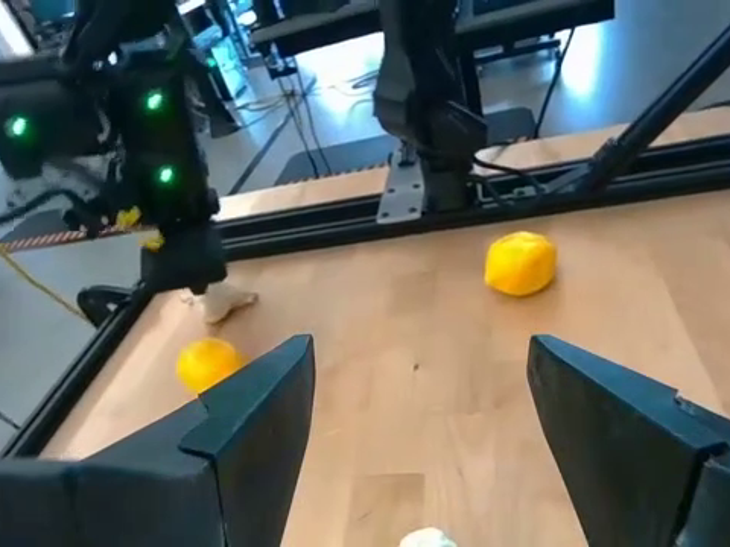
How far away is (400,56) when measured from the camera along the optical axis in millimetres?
445

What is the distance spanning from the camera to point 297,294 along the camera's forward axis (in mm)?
520

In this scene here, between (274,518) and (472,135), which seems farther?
(472,135)

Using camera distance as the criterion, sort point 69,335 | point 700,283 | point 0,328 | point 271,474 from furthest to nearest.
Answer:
point 0,328, point 69,335, point 700,283, point 271,474

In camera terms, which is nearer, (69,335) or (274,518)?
(274,518)

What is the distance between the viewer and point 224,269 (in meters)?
0.386

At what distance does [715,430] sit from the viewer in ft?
0.204

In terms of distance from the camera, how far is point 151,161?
374 mm

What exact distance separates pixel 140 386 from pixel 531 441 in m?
0.360

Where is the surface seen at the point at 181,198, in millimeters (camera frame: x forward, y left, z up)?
(397, 145, 60)

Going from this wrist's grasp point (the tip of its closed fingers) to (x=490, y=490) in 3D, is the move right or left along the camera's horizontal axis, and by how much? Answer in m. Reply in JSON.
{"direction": "right", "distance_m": 0.063}

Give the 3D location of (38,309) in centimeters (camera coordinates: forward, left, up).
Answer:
(263.1, 171.5, -18.9)

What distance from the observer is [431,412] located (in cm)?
35.4

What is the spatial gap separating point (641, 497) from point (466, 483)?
254mm

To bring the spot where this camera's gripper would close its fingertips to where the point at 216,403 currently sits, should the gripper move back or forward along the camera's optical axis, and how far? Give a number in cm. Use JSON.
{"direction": "back", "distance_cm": 3.7}

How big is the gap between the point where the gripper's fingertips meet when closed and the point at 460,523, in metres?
0.223

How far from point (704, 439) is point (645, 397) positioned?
0.013 m

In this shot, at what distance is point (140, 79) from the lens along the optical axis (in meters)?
0.345

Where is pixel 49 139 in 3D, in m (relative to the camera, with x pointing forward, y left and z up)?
(0.330, 0.208, 0.089)

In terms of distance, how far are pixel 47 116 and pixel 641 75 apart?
2.665 metres

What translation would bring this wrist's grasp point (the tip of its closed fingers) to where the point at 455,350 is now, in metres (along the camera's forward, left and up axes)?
(0.285, -0.059, -0.042)

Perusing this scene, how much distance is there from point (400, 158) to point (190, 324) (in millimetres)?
320

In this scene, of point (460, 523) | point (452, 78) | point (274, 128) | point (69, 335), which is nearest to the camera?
point (460, 523)

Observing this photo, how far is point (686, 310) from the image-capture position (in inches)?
13.99

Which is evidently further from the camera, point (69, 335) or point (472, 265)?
point (69, 335)

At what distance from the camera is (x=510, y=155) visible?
615 millimetres

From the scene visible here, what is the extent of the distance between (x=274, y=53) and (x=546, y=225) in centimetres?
81.7
